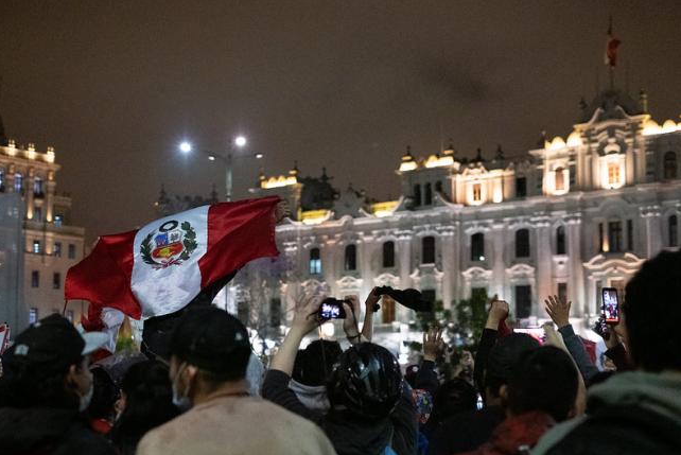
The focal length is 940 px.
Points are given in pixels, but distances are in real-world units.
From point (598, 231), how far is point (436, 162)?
1042 cm

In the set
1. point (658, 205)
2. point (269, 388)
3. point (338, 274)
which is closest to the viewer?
point (269, 388)

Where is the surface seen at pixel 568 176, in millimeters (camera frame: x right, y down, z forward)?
(11949, -2674, 49533)

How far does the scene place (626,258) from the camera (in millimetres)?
46905

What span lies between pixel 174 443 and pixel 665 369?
165 cm

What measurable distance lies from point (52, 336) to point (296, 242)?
54856 mm

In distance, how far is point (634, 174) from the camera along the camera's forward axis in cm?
4763

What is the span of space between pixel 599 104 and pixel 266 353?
21710 mm

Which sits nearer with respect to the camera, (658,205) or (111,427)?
(111,427)

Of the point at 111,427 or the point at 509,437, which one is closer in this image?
the point at 509,437

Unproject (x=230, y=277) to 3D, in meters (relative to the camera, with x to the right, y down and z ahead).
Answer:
(-1.13, 0.51, 9.70)

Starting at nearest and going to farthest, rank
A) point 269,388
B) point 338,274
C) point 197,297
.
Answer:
point 269,388
point 197,297
point 338,274

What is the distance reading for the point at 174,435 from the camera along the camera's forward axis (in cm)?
325

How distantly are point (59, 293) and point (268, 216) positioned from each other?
65.0m

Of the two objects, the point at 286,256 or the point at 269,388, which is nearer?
the point at 269,388

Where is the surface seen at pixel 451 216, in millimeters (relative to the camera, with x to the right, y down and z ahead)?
(6177, -591, 52563)

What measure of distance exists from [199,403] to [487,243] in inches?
1938

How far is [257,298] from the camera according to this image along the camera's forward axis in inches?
2259

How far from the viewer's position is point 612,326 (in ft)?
24.5

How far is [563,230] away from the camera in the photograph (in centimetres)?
4947

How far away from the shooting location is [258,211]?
395 inches

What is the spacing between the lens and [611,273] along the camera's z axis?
47436mm

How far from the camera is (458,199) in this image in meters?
53.2
